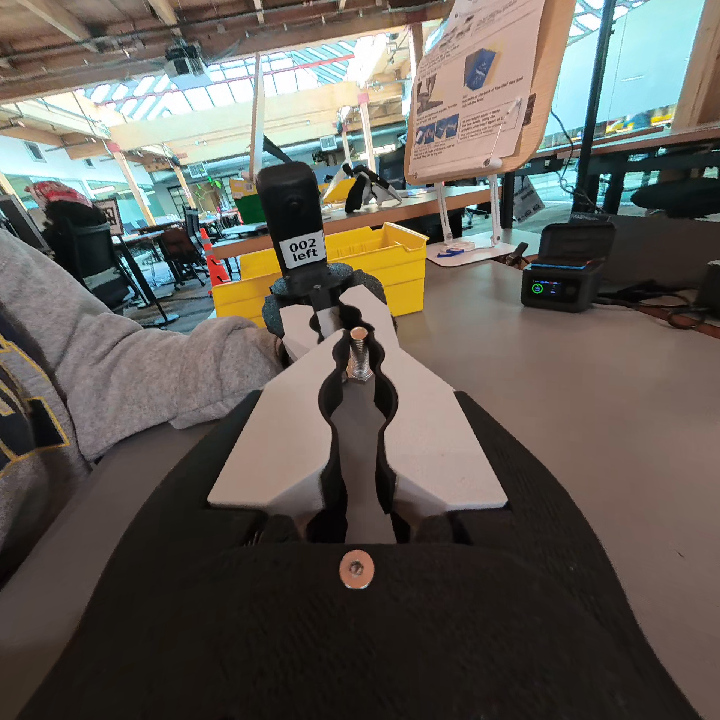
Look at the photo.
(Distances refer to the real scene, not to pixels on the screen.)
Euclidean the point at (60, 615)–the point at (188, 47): 245 inches
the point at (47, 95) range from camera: 165 inches
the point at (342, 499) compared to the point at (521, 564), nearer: the point at (521, 564)
